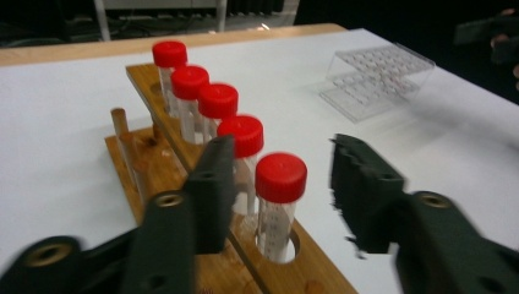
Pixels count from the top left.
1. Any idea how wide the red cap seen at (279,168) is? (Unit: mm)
17 millimeters
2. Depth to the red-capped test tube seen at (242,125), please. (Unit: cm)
12.0 centimeters
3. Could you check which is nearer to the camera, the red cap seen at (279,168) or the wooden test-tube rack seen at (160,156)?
the red cap
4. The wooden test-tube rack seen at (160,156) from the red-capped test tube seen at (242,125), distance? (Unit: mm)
161 millimeters
